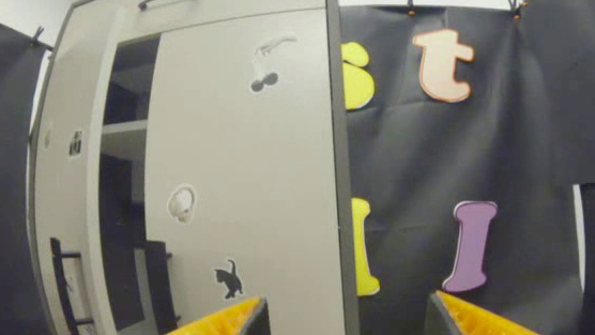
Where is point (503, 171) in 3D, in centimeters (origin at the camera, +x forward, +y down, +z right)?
(90.3, 1.6, 62.4)

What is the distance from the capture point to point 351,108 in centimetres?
95.0

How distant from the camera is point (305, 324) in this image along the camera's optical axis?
373mm

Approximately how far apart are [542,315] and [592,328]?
20.0 cm

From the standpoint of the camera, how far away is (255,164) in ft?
1.35

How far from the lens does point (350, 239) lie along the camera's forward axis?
1.259 feet

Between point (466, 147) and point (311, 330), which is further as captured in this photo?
point (466, 147)

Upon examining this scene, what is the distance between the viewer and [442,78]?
3.169 feet

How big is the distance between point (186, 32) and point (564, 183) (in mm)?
1053

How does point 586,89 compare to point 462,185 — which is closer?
point 586,89

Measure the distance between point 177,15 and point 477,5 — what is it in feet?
3.79

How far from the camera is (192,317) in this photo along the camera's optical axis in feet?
1.31

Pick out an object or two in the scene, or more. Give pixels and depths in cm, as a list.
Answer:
- cabinet [231, 222]: 40.5 cm

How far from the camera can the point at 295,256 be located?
38.7cm

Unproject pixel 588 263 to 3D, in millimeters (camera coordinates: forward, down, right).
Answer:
(700, 334, 845)

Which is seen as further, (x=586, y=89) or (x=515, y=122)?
(x=515, y=122)

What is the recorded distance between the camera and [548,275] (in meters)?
0.82

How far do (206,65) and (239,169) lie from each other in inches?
6.92
